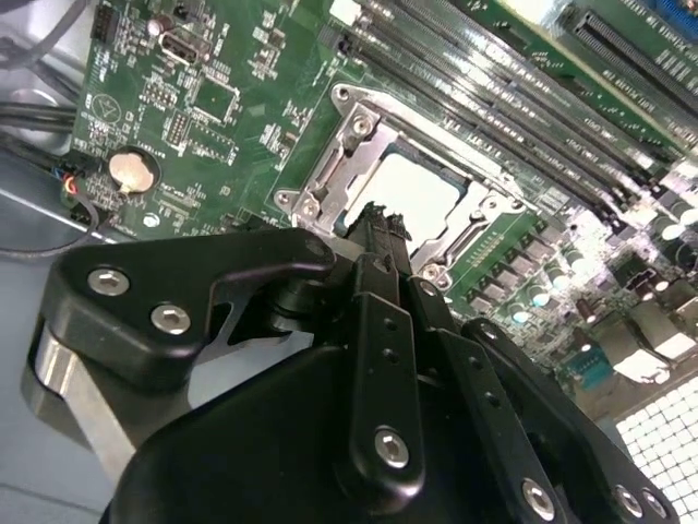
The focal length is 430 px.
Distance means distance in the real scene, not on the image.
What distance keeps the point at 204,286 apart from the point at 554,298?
206 millimetres

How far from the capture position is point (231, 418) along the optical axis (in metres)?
0.064

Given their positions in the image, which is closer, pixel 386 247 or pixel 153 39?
pixel 386 247

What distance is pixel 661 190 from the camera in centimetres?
17.5

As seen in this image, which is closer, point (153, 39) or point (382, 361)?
point (382, 361)

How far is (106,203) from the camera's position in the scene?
0.213m

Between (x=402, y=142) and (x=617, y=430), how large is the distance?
0.192 metres

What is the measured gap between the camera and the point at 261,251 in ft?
0.321

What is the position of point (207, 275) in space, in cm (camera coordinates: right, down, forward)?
(-2.7, 0.3, 8.3)

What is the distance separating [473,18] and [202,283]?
0.138 m

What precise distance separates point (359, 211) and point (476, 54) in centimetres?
7.9

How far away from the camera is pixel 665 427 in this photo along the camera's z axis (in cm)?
21.0

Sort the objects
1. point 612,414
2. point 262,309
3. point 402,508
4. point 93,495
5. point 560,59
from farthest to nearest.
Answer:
point 612,414 → point 560,59 → point 93,495 → point 262,309 → point 402,508

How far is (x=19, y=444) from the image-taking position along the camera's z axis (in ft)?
0.445

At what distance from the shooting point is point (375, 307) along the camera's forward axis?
95 millimetres

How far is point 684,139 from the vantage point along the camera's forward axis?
0.178 meters

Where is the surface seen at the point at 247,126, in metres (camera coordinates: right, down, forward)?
(-0.043, -0.058, 0.187)

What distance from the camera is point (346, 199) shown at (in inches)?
7.72

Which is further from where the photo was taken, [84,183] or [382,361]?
[84,183]

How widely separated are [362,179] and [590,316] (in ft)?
0.458

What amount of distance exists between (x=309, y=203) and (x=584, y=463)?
0.147 meters

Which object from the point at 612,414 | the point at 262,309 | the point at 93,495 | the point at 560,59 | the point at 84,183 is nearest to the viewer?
the point at 262,309

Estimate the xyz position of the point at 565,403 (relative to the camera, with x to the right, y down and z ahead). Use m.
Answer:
(0.051, 0.034, 0.101)
